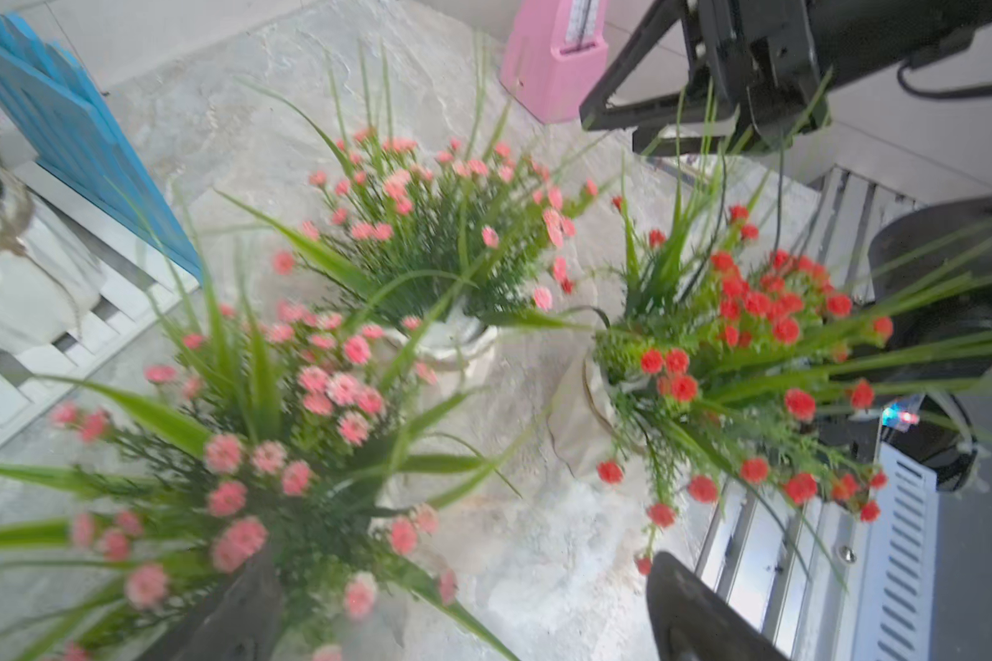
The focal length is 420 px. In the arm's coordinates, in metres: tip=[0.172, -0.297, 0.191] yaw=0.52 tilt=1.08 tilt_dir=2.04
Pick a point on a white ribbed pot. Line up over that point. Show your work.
White ribbed pot: at (6, 287)
Where the gripper would land: (443, 601)
Gap right in the image: about -0.274 m
Gap up in the image: about 0.151 m
Image right, in the arm's axes = (cos(yaw), sin(yaw)) = (cos(0.52), sin(0.52)) = (0.868, 0.497)
Image up, in the arm's axes = (-sin(yaw), cos(yaw)) = (-0.497, 0.868)
Move = gap right * image right + gap up * image up = -0.274 * (0.868, 0.497) + 0.151 * (-0.497, 0.868) = (-0.313, -0.005) m
Target = tip + move = (0.172, -0.297) + (-0.313, -0.005) = (-0.141, -0.302) m
Distance to move = sqrt((-0.313)^2 + (-0.005)^2) = 0.313 m
Lined up before the move (within 0.02 m)? 0.313 >= 0.02, so no
